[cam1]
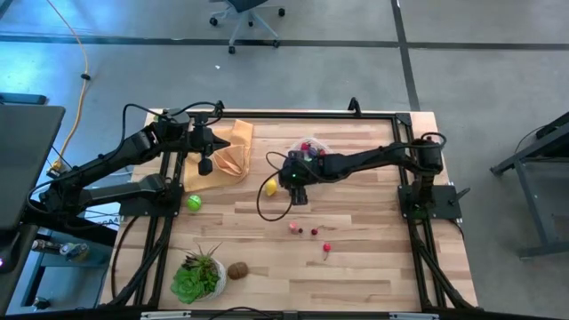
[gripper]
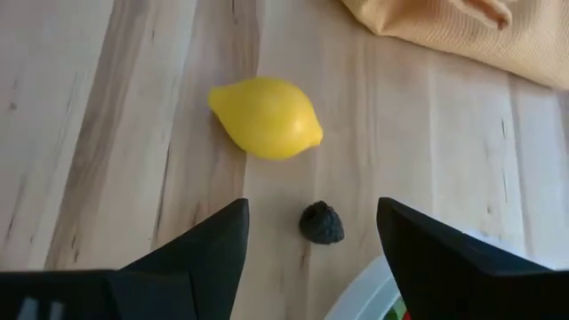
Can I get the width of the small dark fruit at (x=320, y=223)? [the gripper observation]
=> 2.4 centimetres
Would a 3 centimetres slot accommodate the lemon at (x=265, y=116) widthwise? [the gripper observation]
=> no
